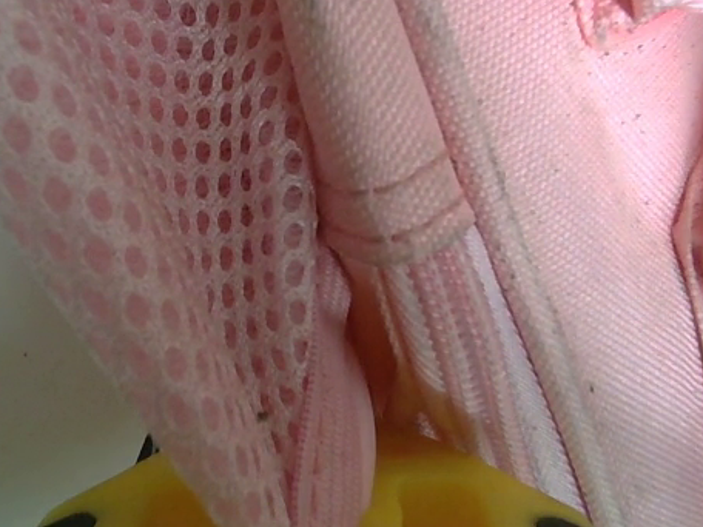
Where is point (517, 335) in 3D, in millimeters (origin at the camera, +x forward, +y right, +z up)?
(101, 26, -11)

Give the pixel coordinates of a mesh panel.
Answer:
[110, 114]

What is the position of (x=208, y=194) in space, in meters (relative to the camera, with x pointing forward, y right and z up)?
(0.078, -0.019, 0.009)

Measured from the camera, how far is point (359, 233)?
78mm

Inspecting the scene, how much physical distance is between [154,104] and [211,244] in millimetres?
19

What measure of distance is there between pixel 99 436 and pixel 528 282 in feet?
0.270

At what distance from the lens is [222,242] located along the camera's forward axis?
7.7 centimetres

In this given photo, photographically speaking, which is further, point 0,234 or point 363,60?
point 0,234

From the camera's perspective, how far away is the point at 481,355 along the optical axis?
8.4 centimetres

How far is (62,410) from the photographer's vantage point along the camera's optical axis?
10.9 centimetres

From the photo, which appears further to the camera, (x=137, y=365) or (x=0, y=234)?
(x=0, y=234)

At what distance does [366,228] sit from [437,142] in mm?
15

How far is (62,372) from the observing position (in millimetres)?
110

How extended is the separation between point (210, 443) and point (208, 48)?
50mm

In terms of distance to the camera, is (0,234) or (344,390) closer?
(344,390)

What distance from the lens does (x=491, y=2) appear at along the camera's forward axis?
0.096 metres

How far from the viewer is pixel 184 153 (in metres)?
0.078

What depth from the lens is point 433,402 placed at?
8.4 cm
